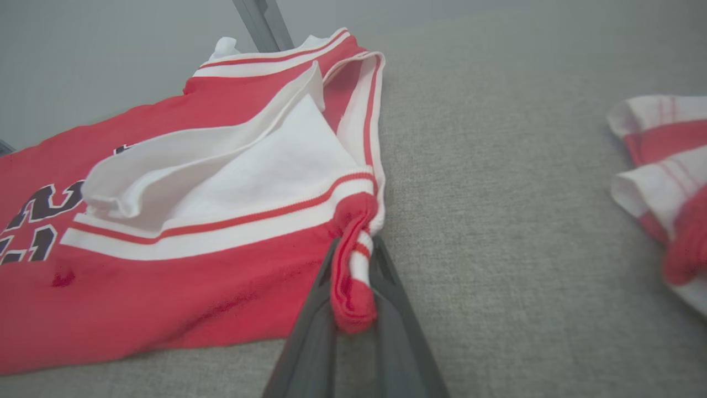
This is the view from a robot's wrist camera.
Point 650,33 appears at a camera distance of 15 centimetres.
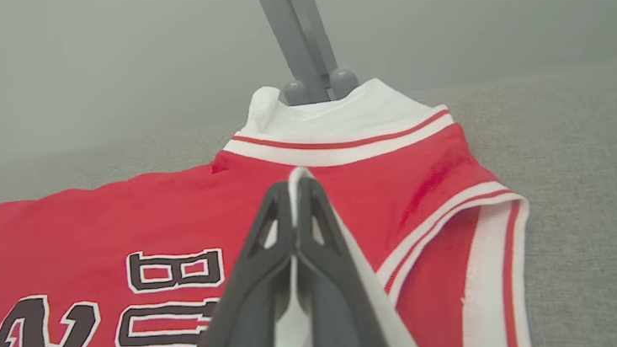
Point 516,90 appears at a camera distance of 27 centimetres.
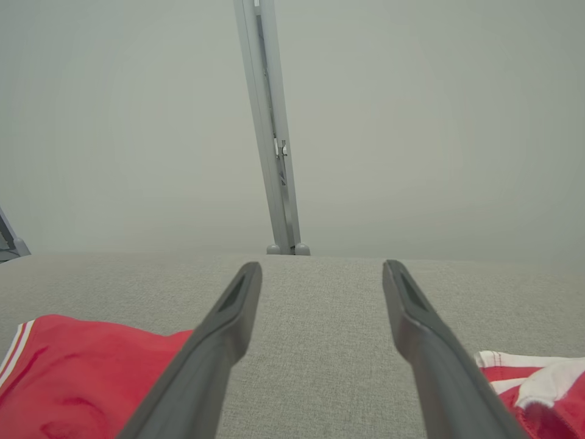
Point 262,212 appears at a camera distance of 77 centimetres.
